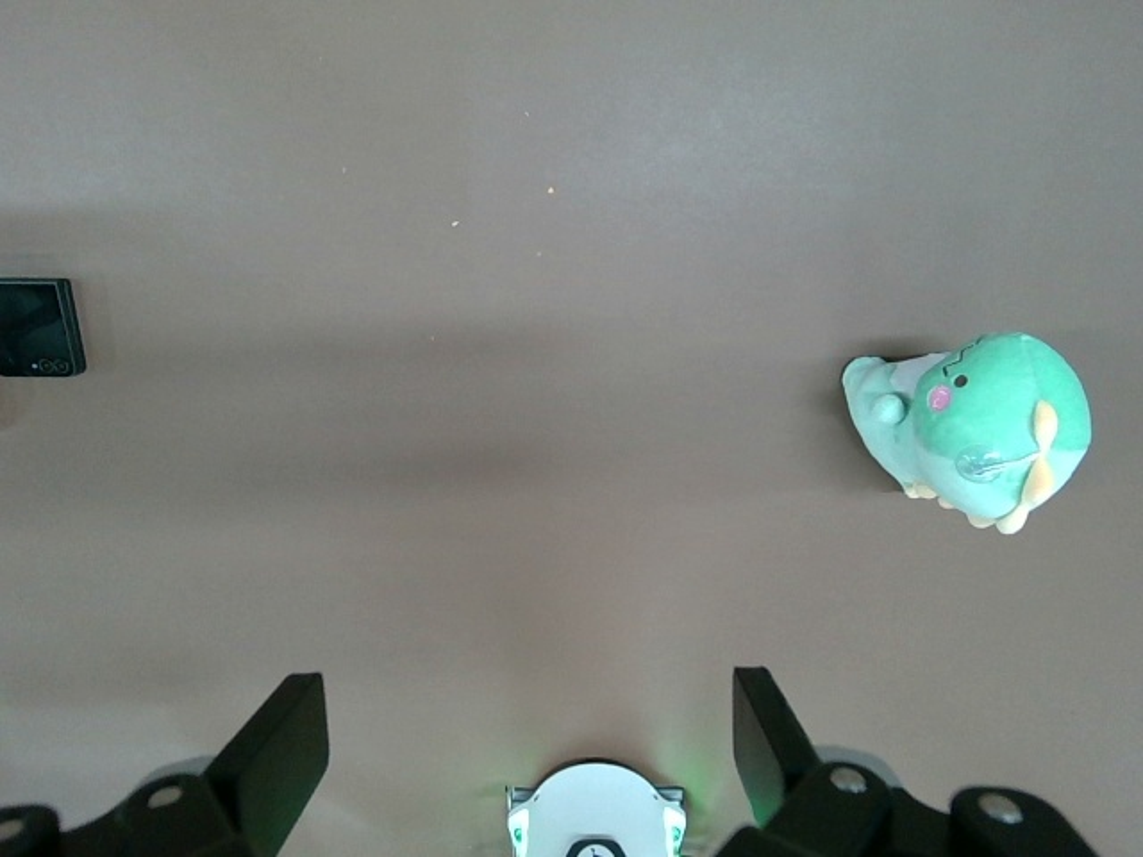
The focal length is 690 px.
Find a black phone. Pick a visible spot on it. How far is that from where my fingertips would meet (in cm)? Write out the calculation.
Where the fingertips would meet: at (530, 682), depth ≈ 16.4 cm
Black phone: at (41, 347), depth ≈ 59.0 cm
Forward = object depth − fingertip depth = 59.0 − 16.4 = 42.6 cm
Right of the fingertips ≈ -45.0 cm
Down from the fingertips ≈ -13.2 cm
Distance = √(forward² + right² + down²) = √(42.6² + (-45.0)² + (-13.2)²) = 63.4 cm
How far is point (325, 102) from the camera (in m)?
0.543
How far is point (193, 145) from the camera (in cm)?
55.4
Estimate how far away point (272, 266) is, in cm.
58.1
